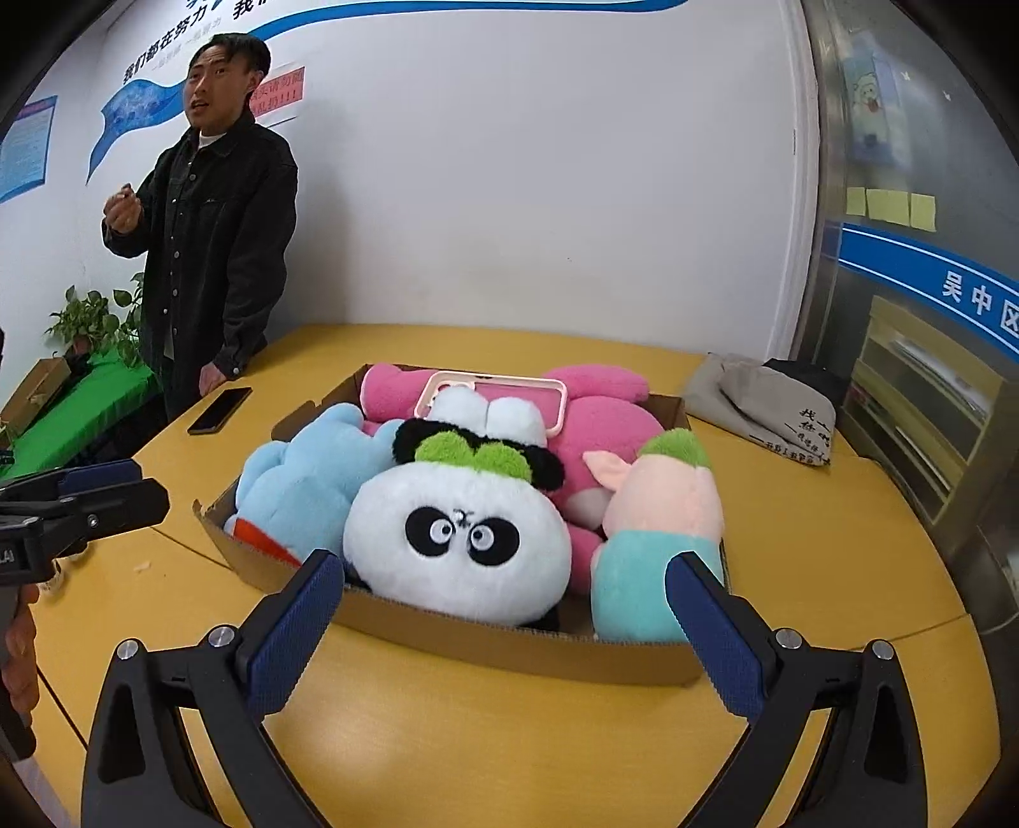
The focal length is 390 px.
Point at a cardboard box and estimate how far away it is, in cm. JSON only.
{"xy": [571, 653], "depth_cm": 23.2}
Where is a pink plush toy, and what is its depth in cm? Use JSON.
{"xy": [603, 418], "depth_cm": 36.9}
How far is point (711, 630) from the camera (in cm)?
8.1
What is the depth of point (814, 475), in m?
0.482
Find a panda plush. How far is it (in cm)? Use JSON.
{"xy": [458, 530], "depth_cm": 25.1}
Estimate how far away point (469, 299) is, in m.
0.939
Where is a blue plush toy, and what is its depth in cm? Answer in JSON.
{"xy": [299, 487], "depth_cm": 29.6}
